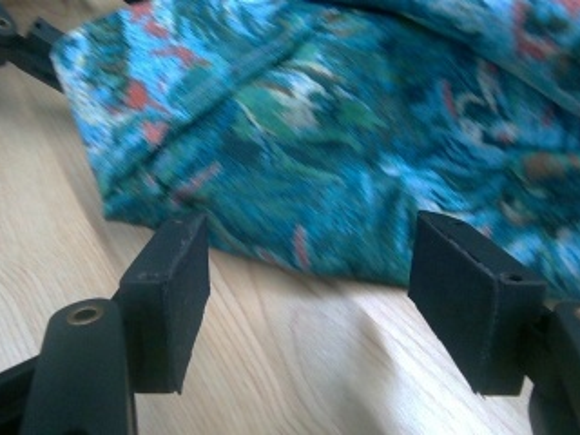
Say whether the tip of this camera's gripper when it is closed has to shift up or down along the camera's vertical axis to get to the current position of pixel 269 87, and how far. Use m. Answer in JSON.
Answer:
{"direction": "up", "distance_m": 0.049}

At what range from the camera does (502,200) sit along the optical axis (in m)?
0.128

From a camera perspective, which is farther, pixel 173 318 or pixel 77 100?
pixel 77 100

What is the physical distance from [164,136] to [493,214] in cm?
10.6

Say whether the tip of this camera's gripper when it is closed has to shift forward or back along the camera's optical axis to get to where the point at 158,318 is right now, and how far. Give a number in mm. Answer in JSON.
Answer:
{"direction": "back", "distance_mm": 45}

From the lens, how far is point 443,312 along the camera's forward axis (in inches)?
3.41

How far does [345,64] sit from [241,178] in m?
0.051

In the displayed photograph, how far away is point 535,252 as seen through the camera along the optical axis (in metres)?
0.117

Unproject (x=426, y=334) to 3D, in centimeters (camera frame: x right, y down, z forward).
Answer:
(4.4, 3.8, 12.9)

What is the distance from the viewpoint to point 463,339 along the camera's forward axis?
0.079 m

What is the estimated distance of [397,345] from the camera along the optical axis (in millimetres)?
127

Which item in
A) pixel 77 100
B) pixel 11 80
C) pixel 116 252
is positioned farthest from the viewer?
pixel 11 80

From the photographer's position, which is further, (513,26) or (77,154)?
(77,154)

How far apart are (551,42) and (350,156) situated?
64 millimetres

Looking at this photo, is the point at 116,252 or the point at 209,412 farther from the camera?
the point at 116,252

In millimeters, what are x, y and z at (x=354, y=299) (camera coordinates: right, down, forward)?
(22, 28, 135)

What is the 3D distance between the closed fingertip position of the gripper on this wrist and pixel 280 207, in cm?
1.9

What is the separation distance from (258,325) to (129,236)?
59mm

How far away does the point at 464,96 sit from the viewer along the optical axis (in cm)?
13.2

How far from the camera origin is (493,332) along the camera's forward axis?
0.071 meters

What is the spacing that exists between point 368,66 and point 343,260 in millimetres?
65

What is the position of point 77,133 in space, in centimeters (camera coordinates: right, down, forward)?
(-9.5, -3.7, 17.1)

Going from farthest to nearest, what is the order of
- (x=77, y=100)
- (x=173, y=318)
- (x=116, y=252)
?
(x=116, y=252), (x=77, y=100), (x=173, y=318)

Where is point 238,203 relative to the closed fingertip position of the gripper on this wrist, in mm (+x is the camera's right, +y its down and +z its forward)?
(-21, -13, 10)

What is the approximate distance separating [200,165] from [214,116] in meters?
0.016

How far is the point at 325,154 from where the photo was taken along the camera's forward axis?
129mm

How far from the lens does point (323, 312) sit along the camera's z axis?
132 millimetres
